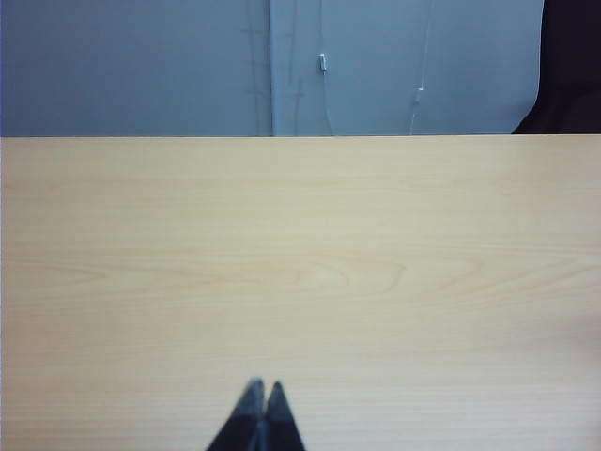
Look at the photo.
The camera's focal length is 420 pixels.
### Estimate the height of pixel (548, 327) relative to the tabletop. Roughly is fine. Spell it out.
zero centimetres

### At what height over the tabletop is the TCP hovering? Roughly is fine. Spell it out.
fifteen centimetres

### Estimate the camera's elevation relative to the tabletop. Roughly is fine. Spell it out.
twenty-three centimetres

